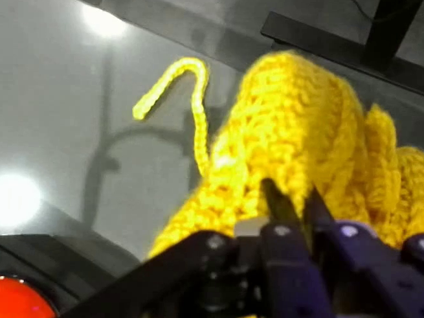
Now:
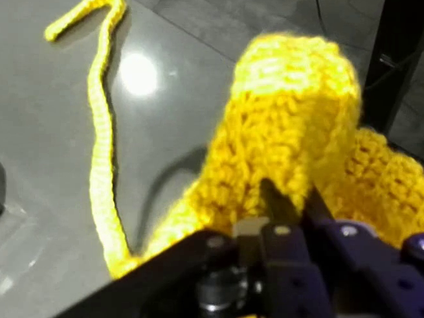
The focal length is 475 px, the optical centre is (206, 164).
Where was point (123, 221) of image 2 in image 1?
hidden
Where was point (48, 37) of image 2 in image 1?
[138, 117]
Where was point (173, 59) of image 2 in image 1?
hidden
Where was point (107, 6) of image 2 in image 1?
[189, 73]
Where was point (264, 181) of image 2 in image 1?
moved
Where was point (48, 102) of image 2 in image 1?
[160, 184]
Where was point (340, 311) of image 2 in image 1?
on the gripper
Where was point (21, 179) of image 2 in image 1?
hidden
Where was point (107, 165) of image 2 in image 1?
hidden
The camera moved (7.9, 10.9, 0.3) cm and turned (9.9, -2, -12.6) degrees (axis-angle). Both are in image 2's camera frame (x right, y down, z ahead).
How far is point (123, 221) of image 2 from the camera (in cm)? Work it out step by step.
Match in image 1: hidden, so can't triangulate
Estimated depth ≈ 28.6 cm
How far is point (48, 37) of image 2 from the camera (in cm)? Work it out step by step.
Match in image 1: (138, 117)
Lens distortion: small
With the camera's turn undone = (138, 117) rotated by (-9.9, 2, 12.6) degrees = (158, 187)
Shift in y = 187 − 37 = 150 px
Pixels from centre = 187 − 164 = 23 px
Depth = (focal length × move down − pixels from centre × move ahead) / shift = (475 × 10.9 − 23 × 0.3) / 150 = (5177.5 − 6.9) / 150 = 5170.6 / 150 = 34.5 cm
